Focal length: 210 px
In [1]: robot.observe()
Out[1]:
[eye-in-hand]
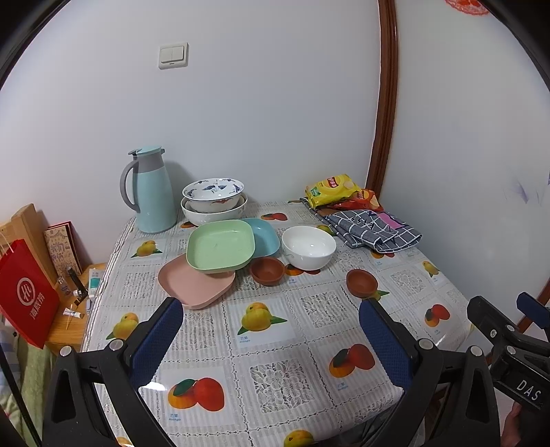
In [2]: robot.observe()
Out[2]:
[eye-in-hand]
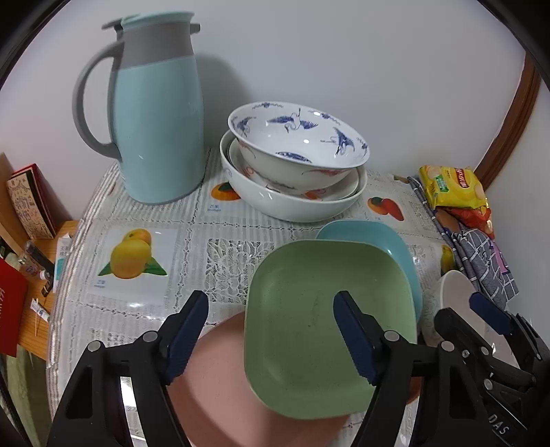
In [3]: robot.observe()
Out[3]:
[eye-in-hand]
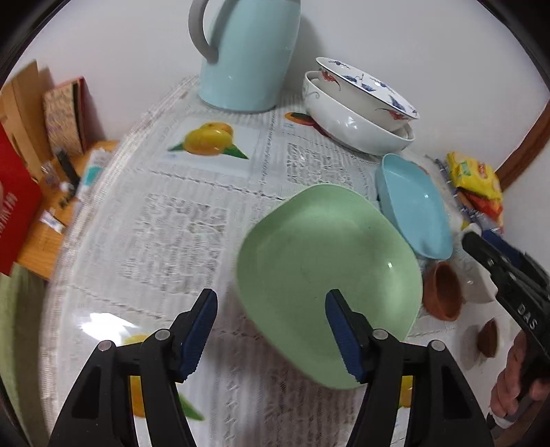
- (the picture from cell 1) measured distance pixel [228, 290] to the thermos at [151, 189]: 13.2 inches
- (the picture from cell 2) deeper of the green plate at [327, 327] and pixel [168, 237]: pixel [168, 237]
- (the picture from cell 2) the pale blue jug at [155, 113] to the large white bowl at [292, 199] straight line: 6.5 inches
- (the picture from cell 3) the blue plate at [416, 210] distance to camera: 9.4 inches
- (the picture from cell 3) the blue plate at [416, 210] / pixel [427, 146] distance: 13.0 inches
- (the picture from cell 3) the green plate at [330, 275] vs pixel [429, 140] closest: the green plate at [330, 275]
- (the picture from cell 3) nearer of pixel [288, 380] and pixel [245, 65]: pixel [288, 380]
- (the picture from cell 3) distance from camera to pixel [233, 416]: 4.1 inches
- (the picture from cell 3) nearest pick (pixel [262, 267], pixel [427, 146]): pixel [262, 267]
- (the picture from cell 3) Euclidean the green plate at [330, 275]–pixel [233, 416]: 5.2 inches
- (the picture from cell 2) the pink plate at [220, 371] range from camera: 6.0 inches
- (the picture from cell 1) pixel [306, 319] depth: 13.8 inches
